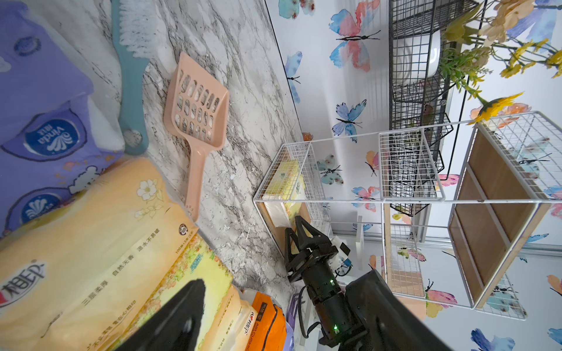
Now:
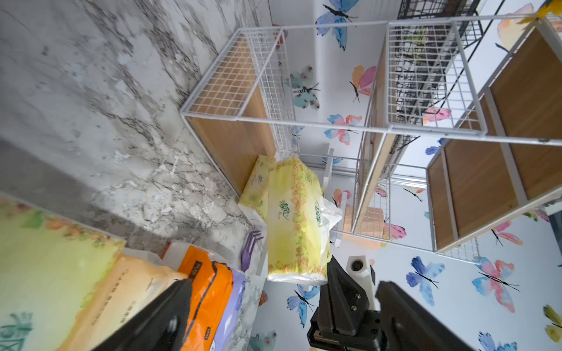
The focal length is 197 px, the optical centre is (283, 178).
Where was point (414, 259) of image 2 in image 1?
[473, 332]
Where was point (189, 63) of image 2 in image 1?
[258, 170]
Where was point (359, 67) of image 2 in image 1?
[370, 151]
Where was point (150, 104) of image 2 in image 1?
[240, 197]
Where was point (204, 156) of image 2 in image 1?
[263, 227]
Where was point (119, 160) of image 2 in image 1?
[225, 230]
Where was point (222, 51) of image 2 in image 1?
[274, 159]
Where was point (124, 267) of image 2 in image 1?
[232, 292]
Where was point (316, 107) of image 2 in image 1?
[341, 183]
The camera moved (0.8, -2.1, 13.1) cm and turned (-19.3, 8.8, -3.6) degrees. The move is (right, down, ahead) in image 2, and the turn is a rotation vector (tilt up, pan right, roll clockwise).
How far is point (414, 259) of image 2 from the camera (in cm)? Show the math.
In image 1: (473, 332)
Lens distortion: small, but non-square pixels can throw off triangulation
Estimated depth ≈ 71.1 cm
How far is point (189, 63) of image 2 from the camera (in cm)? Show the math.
In image 1: (258, 170)
Lens distortion: small, but non-square pixels can throw off triangulation
Estimated depth ≈ 24.9 cm
